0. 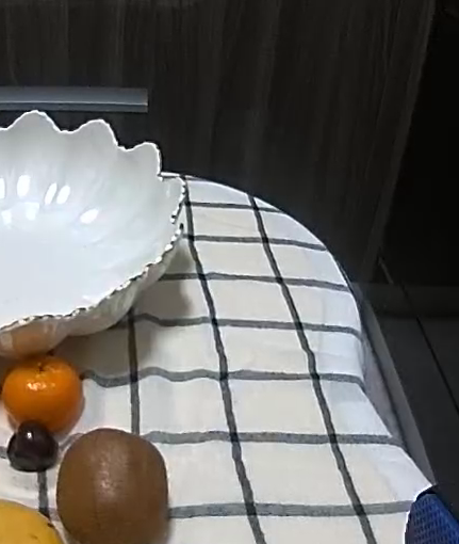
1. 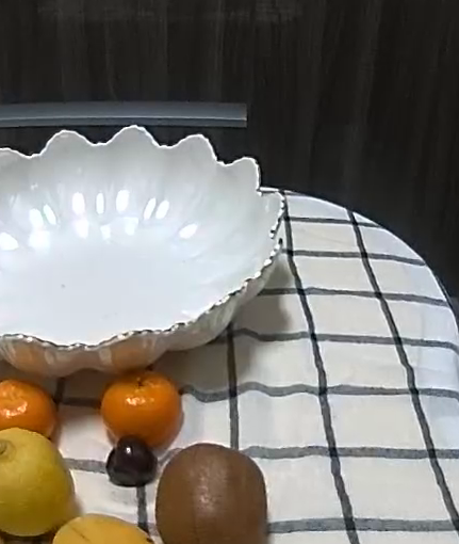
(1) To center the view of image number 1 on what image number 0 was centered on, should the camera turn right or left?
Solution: right
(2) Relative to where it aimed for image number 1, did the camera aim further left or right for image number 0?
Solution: right
